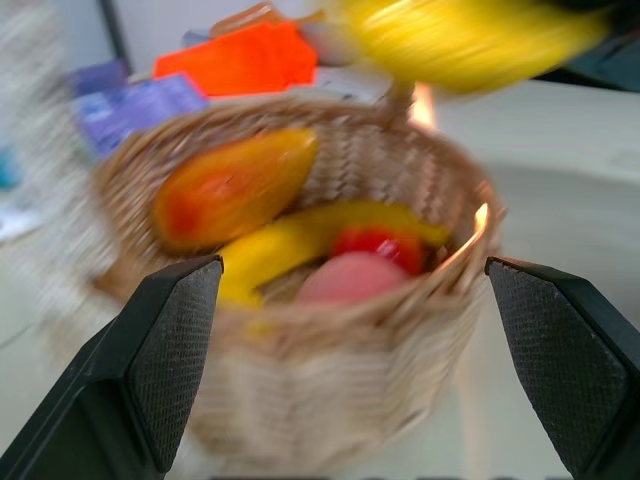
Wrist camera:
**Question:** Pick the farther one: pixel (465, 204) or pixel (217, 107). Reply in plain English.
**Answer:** Farther: pixel (217, 107)

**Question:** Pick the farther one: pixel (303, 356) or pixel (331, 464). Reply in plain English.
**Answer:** Farther: pixel (331, 464)

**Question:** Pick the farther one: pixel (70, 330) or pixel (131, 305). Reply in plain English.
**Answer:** Farther: pixel (70, 330)

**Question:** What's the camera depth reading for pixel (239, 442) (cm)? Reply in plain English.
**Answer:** About 16.4 cm from the camera.

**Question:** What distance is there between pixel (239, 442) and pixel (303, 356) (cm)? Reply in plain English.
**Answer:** Close to 6.4 cm.

